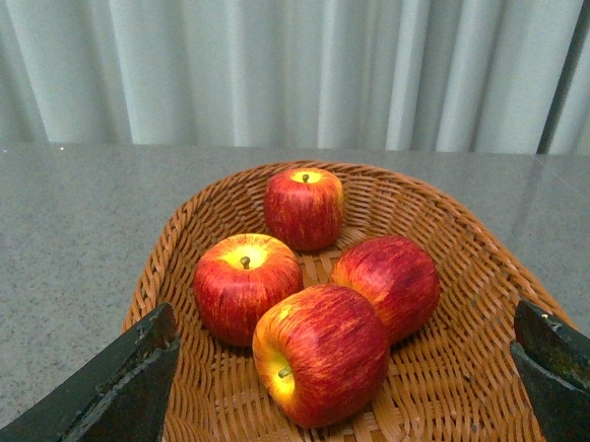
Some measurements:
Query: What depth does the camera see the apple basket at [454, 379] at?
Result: approx. 24.7cm
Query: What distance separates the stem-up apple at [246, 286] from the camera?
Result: approx. 23.6cm
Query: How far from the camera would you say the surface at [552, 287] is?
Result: approx. 34.3cm
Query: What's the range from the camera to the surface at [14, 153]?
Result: approx. 61.2cm
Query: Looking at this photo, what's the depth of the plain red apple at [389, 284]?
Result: approx. 23.9cm
